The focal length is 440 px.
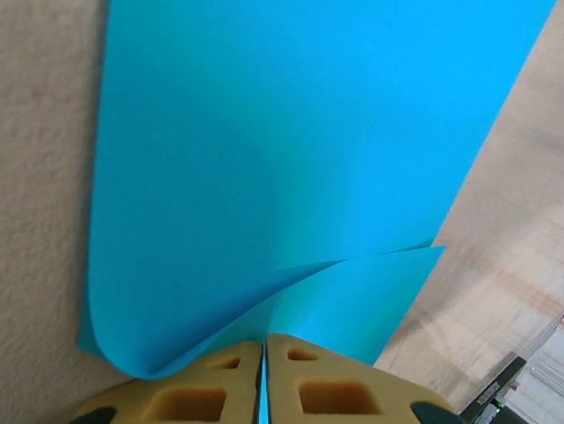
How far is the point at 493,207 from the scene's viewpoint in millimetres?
159

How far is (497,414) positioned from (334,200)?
1.493 ft

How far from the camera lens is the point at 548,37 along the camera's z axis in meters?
0.12

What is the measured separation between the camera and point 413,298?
0.488 feet

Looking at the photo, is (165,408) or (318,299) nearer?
(165,408)

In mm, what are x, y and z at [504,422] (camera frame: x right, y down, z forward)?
(212, 200, 434)

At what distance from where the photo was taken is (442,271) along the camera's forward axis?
0.516 feet

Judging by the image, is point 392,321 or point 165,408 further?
point 392,321

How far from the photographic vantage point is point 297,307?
0.10 meters

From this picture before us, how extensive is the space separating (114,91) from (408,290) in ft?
0.38

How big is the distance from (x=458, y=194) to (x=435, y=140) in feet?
0.11

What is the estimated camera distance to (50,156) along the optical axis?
0.145 feet

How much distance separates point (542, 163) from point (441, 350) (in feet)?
0.34

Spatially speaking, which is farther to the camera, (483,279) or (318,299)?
(483,279)

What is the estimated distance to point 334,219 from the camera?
0.298 ft

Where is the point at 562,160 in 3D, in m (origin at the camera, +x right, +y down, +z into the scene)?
(0.121, -0.022, 0.194)

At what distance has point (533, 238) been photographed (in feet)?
0.78

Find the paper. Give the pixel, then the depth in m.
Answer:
(315, 119), 0.071 m
